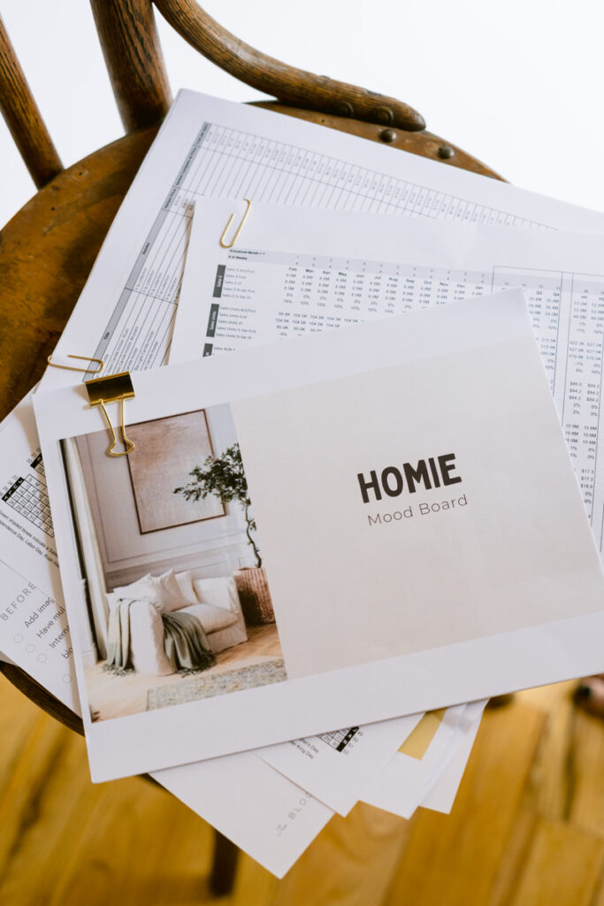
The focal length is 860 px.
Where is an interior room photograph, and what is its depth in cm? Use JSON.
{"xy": [168, 565], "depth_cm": 46.1}
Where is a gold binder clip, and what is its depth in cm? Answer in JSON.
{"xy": [112, 395], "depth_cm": 47.7}
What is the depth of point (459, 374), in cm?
48.1
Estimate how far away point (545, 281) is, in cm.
50.6
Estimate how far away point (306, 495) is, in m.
0.47
